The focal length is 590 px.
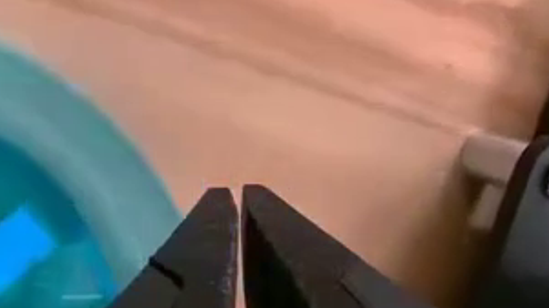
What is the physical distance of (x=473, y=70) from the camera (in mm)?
163

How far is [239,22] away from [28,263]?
0.071 meters

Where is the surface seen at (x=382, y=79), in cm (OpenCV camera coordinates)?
(2.6, -1.9, 15.3)

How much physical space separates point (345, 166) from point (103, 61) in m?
0.066

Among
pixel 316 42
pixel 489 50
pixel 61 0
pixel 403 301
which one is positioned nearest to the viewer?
pixel 403 301

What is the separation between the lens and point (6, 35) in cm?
11.4

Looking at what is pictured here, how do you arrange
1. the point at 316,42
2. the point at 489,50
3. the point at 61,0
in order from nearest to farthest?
1. the point at 61,0
2. the point at 316,42
3. the point at 489,50

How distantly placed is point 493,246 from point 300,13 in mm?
74

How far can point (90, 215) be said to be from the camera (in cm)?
12.7

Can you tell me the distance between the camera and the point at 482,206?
172 millimetres

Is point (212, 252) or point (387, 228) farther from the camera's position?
point (387, 228)

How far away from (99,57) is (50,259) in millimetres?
46

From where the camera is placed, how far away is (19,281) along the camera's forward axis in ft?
0.408

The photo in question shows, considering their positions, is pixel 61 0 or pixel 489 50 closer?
pixel 61 0

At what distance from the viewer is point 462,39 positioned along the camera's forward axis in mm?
160

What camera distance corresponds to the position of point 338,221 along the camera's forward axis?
156mm

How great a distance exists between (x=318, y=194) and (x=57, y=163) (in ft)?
0.212

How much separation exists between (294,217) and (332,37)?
2.54 inches

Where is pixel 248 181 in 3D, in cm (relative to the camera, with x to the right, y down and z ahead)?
(-0.7, 0.6, 14.3)

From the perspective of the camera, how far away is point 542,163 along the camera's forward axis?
151 mm

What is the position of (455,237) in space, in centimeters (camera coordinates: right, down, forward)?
(4.8, 2.2, 17.2)

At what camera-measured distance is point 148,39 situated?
0.413ft

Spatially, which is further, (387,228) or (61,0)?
(387,228)
